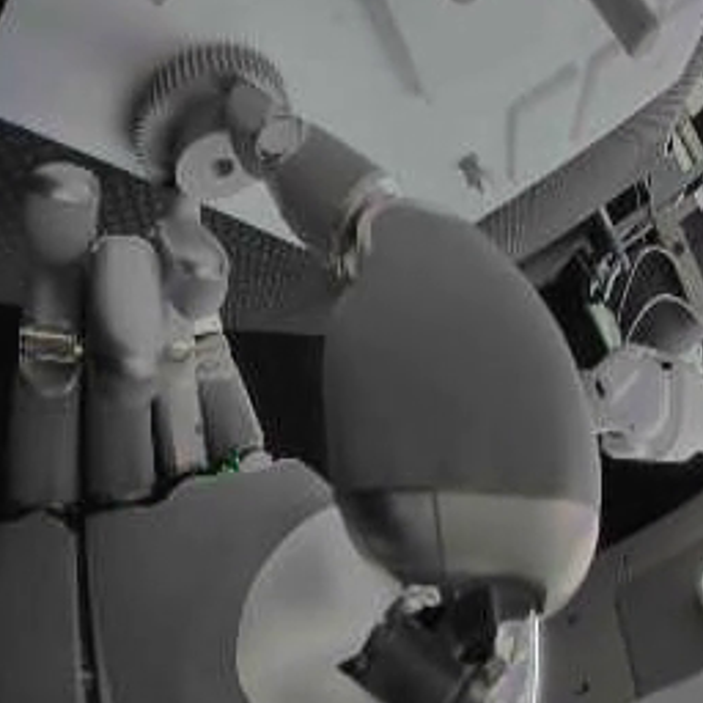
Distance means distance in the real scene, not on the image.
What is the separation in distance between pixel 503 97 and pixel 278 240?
16.3cm

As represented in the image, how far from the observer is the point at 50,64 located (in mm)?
70

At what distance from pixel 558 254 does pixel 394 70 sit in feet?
5.039

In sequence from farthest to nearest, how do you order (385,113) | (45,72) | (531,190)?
(531,190) → (385,113) → (45,72)

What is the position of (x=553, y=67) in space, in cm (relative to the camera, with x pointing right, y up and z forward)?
(12.6, 12.3, 17.8)

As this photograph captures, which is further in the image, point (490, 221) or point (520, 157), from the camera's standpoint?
point (490, 221)

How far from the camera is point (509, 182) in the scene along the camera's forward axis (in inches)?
12.46

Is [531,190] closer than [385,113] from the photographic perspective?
No

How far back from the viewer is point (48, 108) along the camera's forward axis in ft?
0.268

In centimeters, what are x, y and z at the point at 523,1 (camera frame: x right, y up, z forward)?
(7.2, 10.0, 11.0)

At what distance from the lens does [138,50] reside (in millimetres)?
83

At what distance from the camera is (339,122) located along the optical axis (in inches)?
6.11

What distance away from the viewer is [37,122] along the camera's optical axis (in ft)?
0.273

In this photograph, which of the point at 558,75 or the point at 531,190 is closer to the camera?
the point at 558,75

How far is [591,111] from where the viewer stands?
0.802 ft

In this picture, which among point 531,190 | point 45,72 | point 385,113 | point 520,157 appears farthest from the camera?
point 531,190

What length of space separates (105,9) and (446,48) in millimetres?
118

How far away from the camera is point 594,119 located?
26.8cm

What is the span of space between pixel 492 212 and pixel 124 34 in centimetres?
38.3

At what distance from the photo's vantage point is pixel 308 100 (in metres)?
0.134

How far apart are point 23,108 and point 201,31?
0.065m

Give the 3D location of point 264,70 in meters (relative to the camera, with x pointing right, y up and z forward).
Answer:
(-0.027, 0.074, 0.105)

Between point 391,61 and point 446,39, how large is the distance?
0.026m
